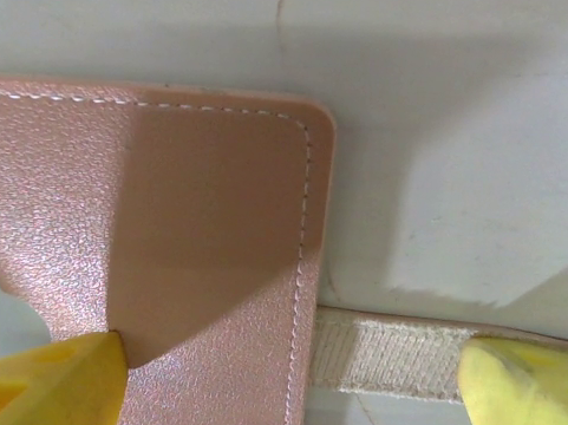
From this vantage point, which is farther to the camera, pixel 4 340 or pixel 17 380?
pixel 4 340

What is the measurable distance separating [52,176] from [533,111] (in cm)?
7.2

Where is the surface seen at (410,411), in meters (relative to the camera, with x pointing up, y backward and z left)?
(-0.042, -0.100, -0.027)

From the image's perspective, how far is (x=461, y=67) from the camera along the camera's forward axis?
6.0cm

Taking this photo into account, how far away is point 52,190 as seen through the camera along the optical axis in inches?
2.94

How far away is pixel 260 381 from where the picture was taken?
3.73 inches

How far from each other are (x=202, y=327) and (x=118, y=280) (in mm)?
18

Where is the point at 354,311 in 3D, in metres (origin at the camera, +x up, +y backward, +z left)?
(-0.018, -0.086, -0.013)

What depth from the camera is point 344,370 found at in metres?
0.094

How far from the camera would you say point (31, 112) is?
0.222 feet

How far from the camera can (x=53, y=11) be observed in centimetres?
6.1

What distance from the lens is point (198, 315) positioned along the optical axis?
0.086 metres

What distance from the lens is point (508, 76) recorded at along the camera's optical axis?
60 mm

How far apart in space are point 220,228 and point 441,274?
0.038 metres

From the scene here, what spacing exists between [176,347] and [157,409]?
0.068ft

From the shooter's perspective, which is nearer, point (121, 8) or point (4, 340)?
point (121, 8)

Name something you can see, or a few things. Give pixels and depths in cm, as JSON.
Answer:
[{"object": "card holder", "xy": [152, 214], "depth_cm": 7.5}, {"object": "beige elastic strap", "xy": [389, 355], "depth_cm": 9.1}]
